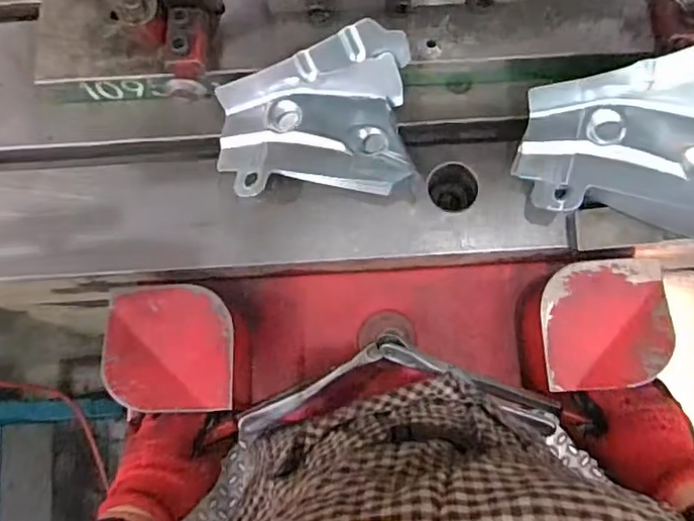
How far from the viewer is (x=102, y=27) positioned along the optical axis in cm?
59.4

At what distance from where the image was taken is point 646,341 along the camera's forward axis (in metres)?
0.517

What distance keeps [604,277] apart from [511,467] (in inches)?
11.88

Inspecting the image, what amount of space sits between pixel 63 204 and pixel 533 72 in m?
0.493

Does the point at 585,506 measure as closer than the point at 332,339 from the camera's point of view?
Yes

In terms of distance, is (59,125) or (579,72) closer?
(579,72)

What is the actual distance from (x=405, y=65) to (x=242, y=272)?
267 mm

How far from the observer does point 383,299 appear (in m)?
0.640

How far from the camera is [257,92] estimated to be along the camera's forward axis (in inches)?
23.00

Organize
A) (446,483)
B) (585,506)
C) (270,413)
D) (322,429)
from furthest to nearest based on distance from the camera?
1. (270,413)
2. (322,429)
3. (446,483)
4. (585,506)

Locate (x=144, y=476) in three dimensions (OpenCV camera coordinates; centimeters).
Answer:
(-17.1, 18.3, 50.3)

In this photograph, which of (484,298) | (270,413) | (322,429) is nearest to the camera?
(322,429)

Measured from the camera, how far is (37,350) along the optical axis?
151.0 cm

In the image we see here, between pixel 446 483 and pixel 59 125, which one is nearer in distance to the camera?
pixel 446 483

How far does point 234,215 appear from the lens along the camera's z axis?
59.6 cm

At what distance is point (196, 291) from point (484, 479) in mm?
359

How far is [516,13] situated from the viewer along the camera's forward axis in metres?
0.574

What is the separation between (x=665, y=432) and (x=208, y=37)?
0.548 metres

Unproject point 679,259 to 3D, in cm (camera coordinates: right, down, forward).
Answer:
(43.6, -0.1, 74.6)

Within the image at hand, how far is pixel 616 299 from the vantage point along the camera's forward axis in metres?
0.533

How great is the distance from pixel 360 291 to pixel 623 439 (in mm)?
294

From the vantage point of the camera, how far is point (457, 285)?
0.637 metres

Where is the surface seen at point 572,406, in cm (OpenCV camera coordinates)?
(20.5, 13.2, 52.0)
